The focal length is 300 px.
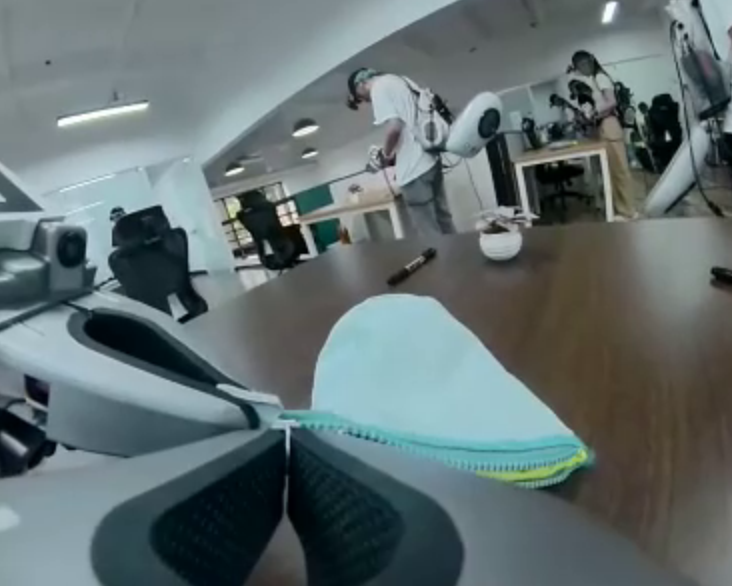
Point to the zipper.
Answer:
(445, 439)

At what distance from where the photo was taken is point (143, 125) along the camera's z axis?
362.3 centimetres

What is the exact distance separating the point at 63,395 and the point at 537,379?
27.8 cm

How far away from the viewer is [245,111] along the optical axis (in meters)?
3.484

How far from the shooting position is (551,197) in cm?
342.8

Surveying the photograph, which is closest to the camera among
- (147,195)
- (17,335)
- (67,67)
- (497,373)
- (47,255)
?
(17,335)

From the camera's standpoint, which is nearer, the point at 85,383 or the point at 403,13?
the point at 85,383

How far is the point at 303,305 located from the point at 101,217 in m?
4.946

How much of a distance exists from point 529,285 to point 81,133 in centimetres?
558.5

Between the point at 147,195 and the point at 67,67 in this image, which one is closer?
the point at 67,67

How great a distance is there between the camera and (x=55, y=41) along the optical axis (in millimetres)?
1468

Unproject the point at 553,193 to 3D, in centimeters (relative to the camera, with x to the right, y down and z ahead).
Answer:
(228.6, -114.9, 341.3)

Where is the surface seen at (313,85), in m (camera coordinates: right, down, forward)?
(-0.492, -2.335, 2.932)

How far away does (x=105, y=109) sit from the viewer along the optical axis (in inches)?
94.93

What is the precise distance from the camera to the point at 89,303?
0.341ft

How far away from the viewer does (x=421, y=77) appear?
13.627ft

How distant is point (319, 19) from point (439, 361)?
358.8 centimetres

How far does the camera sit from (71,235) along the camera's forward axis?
0.094 metres
